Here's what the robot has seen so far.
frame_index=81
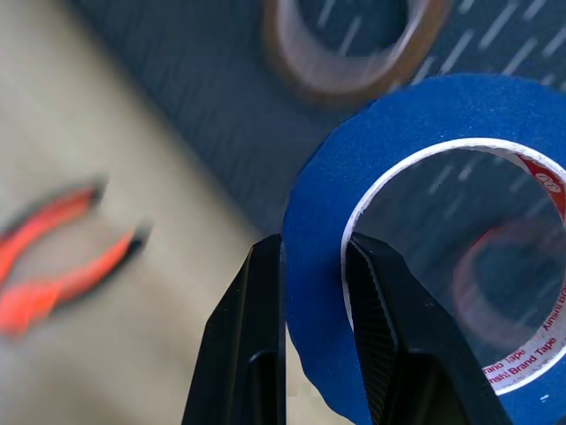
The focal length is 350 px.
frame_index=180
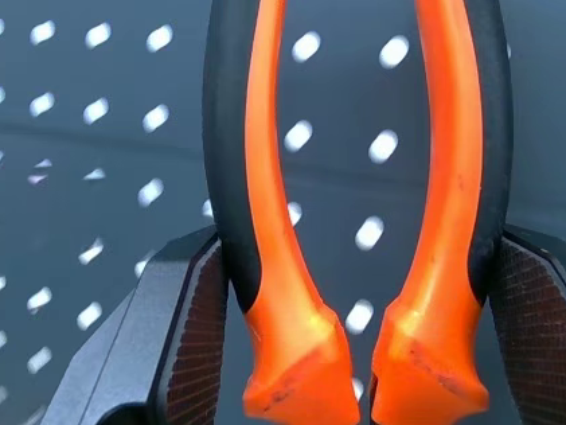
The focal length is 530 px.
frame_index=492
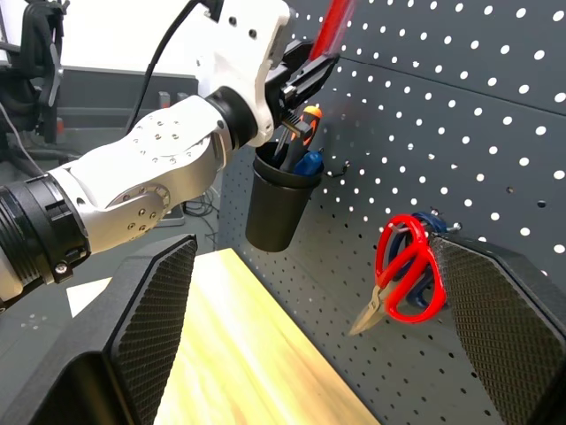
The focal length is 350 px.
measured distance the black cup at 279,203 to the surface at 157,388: 29.7 cm
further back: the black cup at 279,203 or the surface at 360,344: the surface at 360,344
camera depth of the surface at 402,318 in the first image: 6.2 cm
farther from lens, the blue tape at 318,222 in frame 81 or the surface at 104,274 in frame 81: the surface at 104,274 in frame 81
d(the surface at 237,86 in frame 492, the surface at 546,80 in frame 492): 20.6 cm
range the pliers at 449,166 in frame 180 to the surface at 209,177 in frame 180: 3.9 cm
